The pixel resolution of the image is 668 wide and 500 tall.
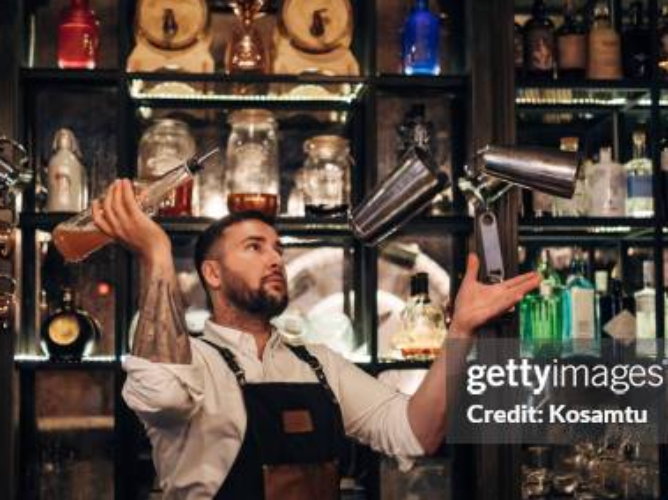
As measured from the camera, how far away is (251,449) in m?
2.43

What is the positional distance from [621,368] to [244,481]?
1.46 m

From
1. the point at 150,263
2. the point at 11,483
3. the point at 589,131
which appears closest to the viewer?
the point at 150,263

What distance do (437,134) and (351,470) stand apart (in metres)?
1.08

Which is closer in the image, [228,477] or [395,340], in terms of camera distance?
[228,477]

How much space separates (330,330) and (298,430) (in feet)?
2.61

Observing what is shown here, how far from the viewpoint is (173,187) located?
2428 mm

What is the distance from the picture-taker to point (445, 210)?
3342mm

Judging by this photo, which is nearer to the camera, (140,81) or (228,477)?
(228,477)

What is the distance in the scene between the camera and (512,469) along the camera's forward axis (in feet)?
10.0

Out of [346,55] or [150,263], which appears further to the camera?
[346,55]

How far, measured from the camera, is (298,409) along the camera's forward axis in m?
2.49

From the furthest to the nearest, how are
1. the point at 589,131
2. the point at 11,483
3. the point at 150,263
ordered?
the point at 589,131 > the point at 11,483 > the point at 150,263

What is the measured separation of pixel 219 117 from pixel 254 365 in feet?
3.70

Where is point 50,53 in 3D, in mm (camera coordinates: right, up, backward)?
(-870, 602, -3407)

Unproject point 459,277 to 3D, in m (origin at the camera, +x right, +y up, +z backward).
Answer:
(0.38, -0.08, -3.38)

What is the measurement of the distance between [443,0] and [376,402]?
1.41 metres

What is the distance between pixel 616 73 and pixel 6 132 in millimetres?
1819

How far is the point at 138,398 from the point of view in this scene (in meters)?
2.30

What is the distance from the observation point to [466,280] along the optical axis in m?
2.58

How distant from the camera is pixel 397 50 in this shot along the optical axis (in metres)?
3.47

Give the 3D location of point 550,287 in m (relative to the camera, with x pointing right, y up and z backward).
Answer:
(0.68, -0.12, -3.44)

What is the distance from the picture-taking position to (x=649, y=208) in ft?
11.1
